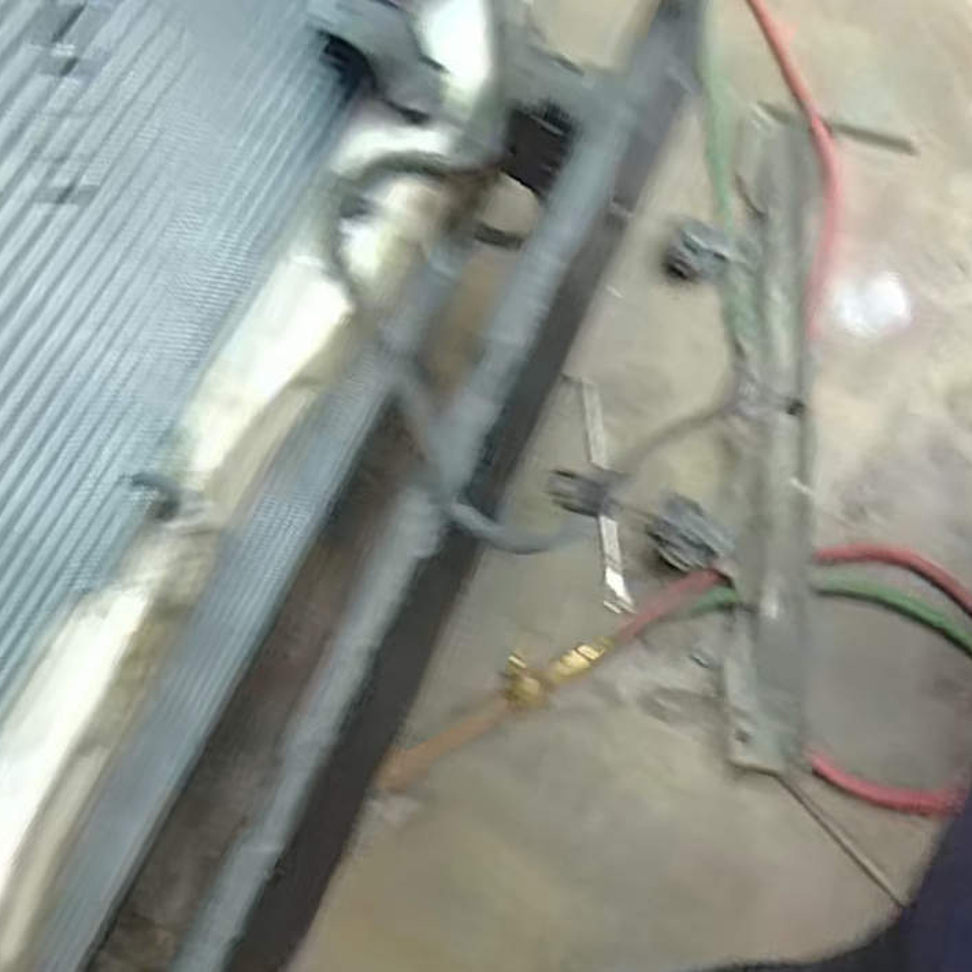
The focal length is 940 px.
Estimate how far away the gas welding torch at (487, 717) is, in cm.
84.5
